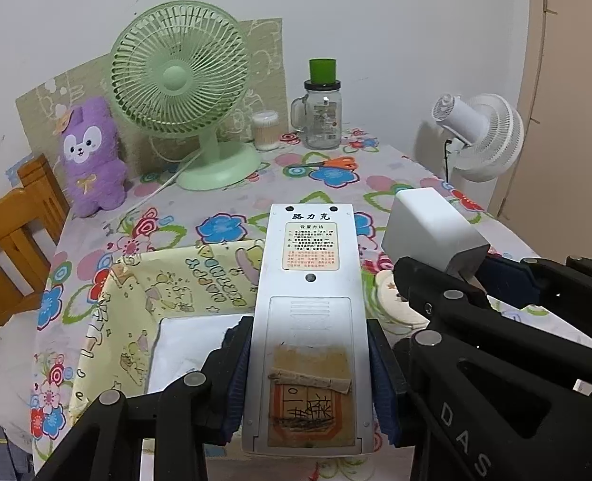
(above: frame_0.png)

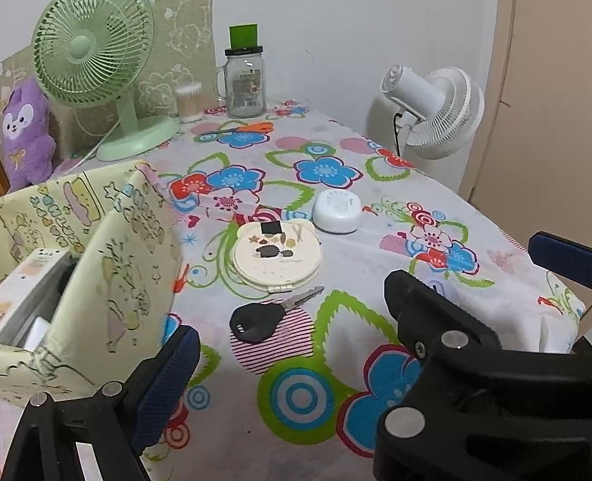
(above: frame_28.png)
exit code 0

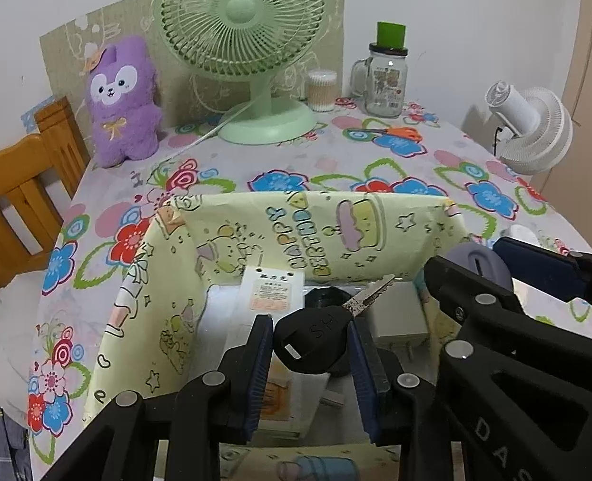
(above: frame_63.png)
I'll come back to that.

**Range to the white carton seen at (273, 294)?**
7.4 inches

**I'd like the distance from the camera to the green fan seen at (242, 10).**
9.8 inches

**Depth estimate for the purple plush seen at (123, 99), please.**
14.2 inches

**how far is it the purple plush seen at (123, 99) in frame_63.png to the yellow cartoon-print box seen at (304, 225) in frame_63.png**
15.3 inches

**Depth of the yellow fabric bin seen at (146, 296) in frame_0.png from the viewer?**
10.0 inches

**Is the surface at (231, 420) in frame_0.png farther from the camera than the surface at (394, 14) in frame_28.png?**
No

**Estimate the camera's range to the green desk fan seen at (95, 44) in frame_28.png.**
10.2 inches

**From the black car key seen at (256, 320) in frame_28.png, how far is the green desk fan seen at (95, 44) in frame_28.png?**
16.3 inches

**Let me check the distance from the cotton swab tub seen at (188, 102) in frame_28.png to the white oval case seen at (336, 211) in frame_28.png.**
17.0 inches

